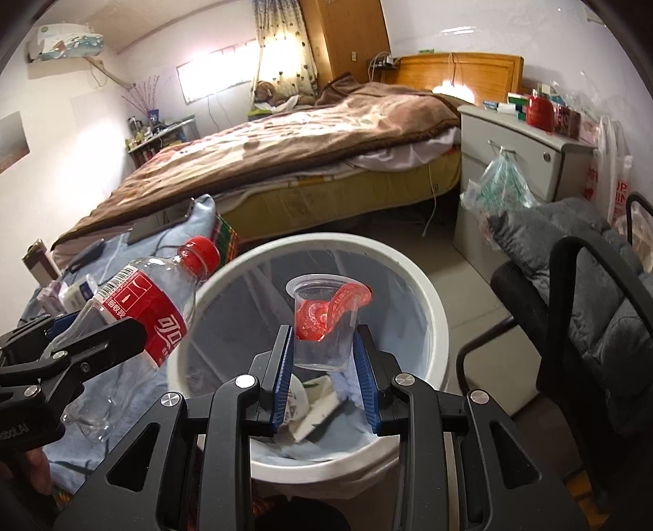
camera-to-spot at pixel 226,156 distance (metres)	0.949
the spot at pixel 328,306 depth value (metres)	0.117
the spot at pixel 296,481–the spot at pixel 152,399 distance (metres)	0.143
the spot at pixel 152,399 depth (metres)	0.162
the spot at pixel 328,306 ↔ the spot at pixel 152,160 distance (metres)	1.937
